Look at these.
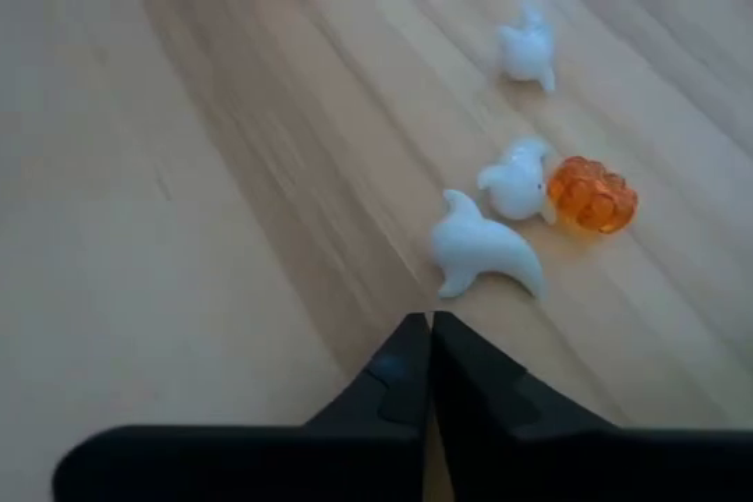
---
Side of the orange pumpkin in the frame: right.
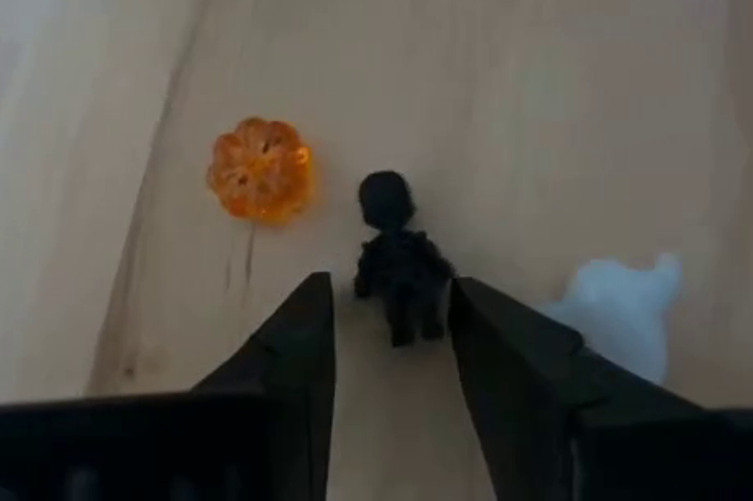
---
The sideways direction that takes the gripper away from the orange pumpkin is right.
